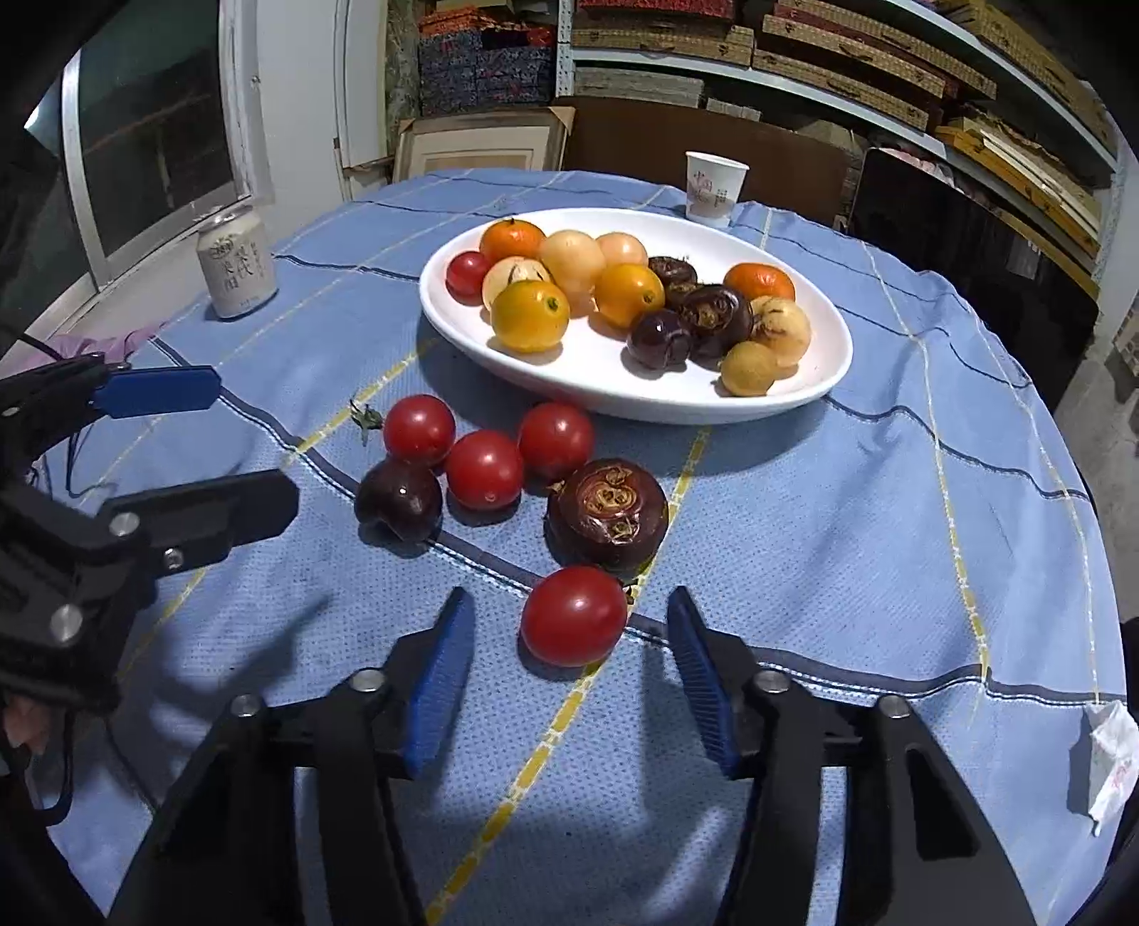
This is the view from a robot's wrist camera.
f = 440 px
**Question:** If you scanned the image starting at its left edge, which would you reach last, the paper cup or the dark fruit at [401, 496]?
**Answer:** the paper cup

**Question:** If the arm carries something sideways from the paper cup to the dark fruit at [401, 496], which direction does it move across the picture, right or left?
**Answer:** left

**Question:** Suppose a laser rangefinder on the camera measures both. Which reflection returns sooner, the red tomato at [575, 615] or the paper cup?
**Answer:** the red tomato

